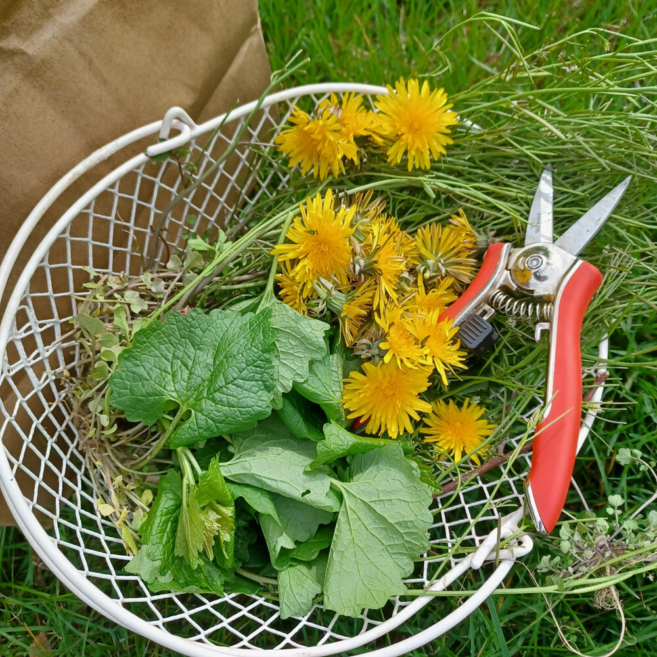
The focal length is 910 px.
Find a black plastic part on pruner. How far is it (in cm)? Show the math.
Pixel: (476, 334)
Edges: (463, 320), (491, 348)
Size in pixels = √((491 − 463)² + (348 − 320)²) = 40 px
Real size ≈ 2.0 cm
Depth = focal length × real size / size in pixels = 910 × 2.0 / 40 = 45.5 cm
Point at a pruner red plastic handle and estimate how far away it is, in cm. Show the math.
Pixel: (562, 398)
Edges: (544, 530), (579, 260)
Size in pixels = √((579 − 544)² + (530 − 260)²) = 272 px
Real size ≈ 13.7 cm
Depth = focal length × real size / size in pixels = 910 × 13.7 / 272 = 45.8 cm
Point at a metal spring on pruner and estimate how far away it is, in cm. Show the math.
Pixel: (520, 307)
Edges: (489, 299), (551, 313)
Size in pixels = √((551 − 489)² + (313 − 299)²) = 64 px
Real size ≈ 3.4 cm
Depth = focal length × real size / size in pixels = 910 × 3.4 / 64 = 48.3 cm
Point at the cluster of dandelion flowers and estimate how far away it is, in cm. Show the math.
Pixel: (364, 127)
Edges: (278, 146), (455, 114)
Size in pixels = √((455 − 278)² + (146 − 114)²) = 180 px
Real size ≈ 9.4 cm
Depth = focal length × real size / size in pixels = 910 × 9.4 / 180 = 47.5 cm
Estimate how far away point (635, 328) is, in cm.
56.0
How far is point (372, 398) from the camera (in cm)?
45.0
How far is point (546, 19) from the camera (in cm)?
61.1
